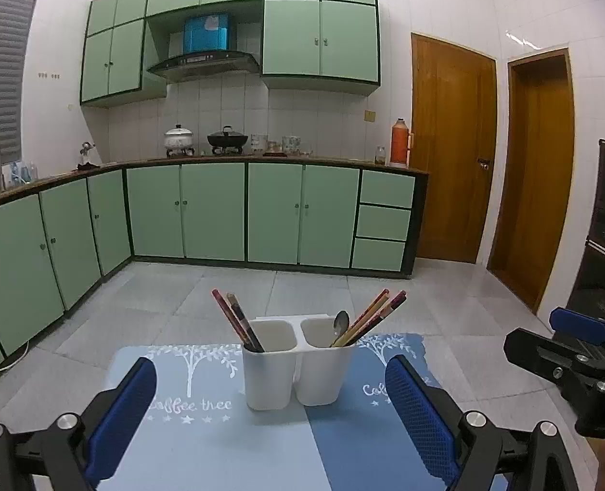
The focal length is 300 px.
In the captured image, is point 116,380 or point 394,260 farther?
point 394,260

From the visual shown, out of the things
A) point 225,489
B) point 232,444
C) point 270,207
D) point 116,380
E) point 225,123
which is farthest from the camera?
point 225,123

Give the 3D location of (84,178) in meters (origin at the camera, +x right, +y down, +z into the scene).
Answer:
(-1.289, -0.448, 1.392)

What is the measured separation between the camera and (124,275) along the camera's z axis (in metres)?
1.817

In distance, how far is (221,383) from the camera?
1.362 ft

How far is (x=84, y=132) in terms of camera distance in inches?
73.44

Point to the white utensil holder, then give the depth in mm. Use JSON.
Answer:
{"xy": [298, 363], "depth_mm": 361}

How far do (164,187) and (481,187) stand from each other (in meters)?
2.659

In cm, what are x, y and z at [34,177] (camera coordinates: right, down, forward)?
(-177.1, -52.8, 133.7)

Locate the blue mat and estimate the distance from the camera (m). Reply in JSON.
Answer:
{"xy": [222, 486], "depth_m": 0.249}

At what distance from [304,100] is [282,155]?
633 mm

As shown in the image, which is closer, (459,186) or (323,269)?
(323,269)

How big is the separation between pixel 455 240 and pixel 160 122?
286.0cm

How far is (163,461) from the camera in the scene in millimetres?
266

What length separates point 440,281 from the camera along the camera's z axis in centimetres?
211.3

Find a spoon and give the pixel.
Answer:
(340,324)

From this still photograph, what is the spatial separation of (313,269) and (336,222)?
366mm

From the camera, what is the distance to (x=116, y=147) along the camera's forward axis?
2.263 m

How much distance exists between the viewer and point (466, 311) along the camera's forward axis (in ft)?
5.572

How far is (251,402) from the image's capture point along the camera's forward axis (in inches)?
14.64
